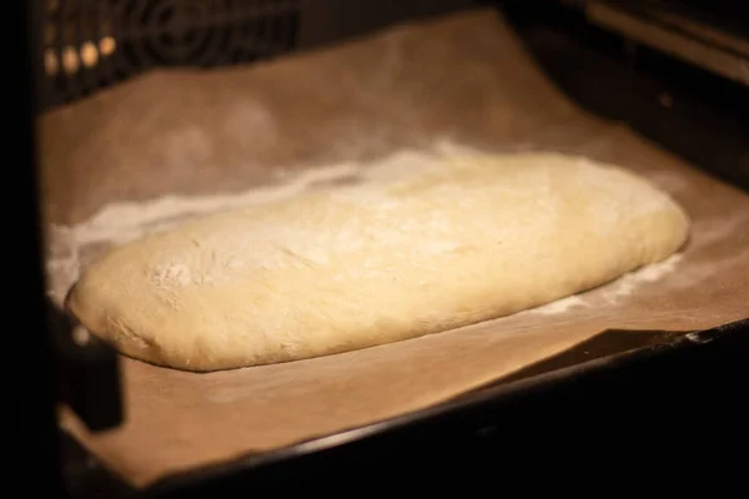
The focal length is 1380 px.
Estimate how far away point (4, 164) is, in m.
0.458
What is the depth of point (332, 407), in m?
0.603
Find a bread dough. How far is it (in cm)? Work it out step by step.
Location: (377, 262)
Edges: (73, 312), (677, 207)
Apparent size = √((677 - 73)² + (312 - 207)²) = 613 px
True size ≈ 31.0 cm
Depth = focal length · true size / apparent size = 1380 · 31.0 / 613 = 69.8 cm
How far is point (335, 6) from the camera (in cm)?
93.2
